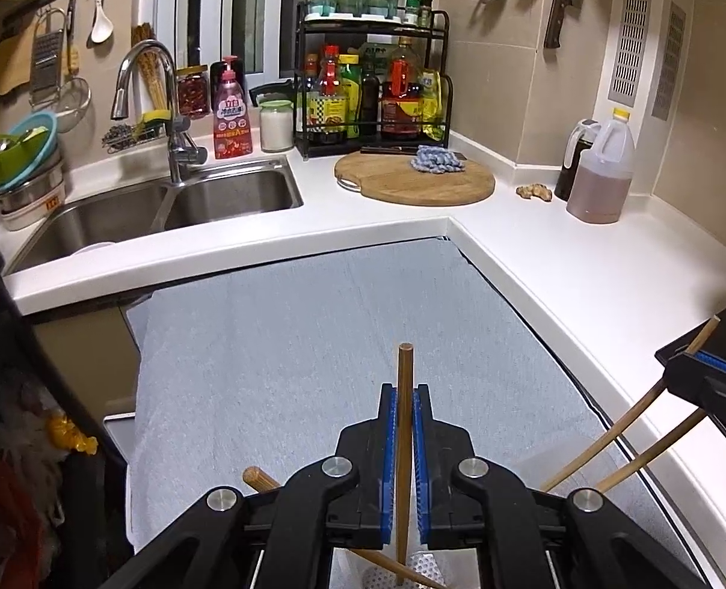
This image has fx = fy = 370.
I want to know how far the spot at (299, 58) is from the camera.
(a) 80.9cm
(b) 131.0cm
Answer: a
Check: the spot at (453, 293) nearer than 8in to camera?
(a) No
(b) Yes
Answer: a
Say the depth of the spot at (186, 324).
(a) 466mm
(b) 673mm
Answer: a
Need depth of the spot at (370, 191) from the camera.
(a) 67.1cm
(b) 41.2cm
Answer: a
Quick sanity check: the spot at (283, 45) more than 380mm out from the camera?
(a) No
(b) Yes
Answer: b
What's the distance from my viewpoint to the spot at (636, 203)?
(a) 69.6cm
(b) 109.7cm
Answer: a
